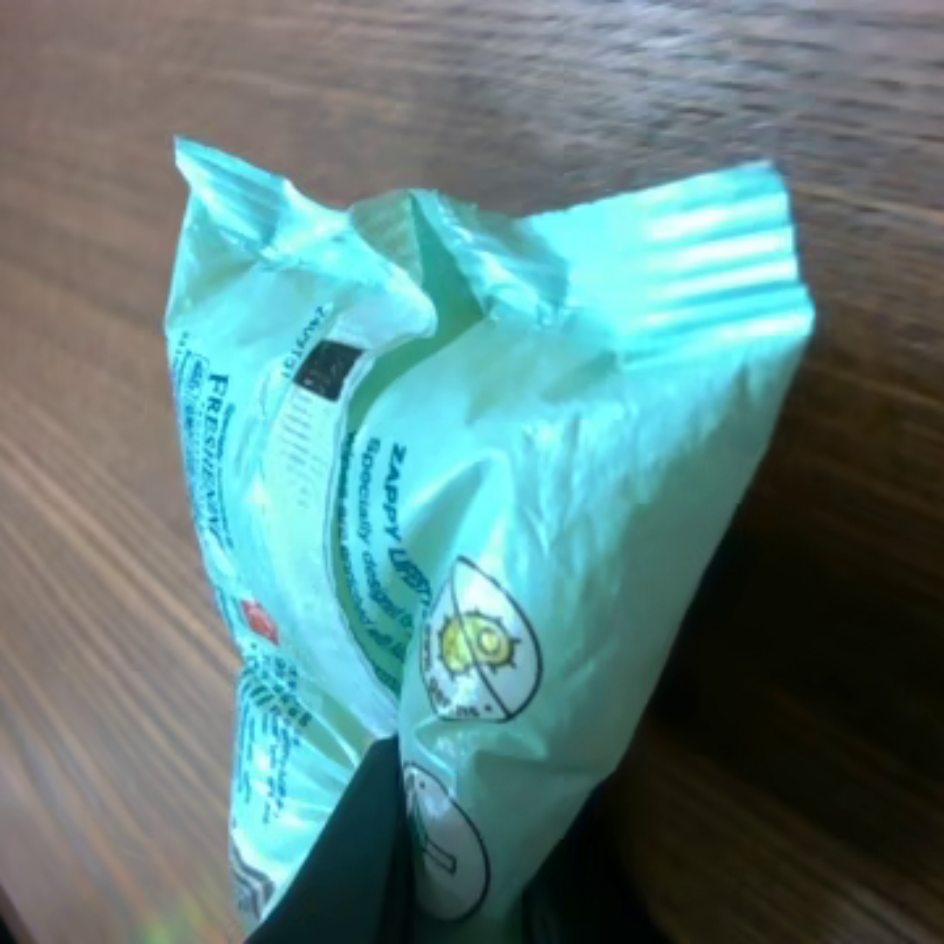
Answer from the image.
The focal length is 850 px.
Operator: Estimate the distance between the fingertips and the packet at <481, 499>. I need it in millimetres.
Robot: The packet at <481, 499> is located 46mm from the end effector's fingertips.
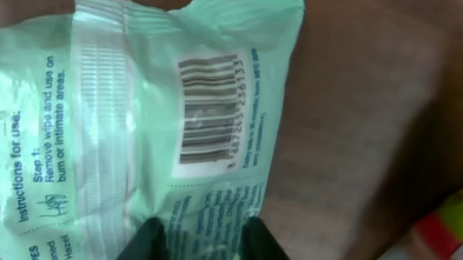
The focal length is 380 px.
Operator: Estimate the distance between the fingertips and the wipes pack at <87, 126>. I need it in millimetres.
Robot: The wipes pack at <87, 126> is located 41mm from the end effector's fingertips.
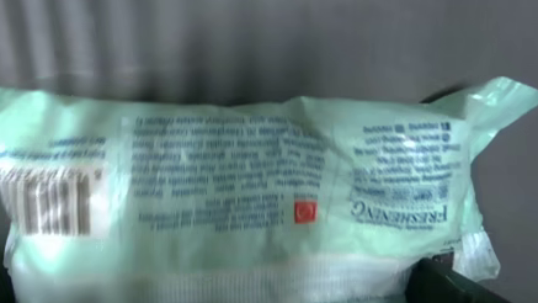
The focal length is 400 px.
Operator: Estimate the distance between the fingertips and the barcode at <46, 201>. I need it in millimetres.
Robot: The barcode at <46, 201> is located 42mm from the end effector's fingertips.
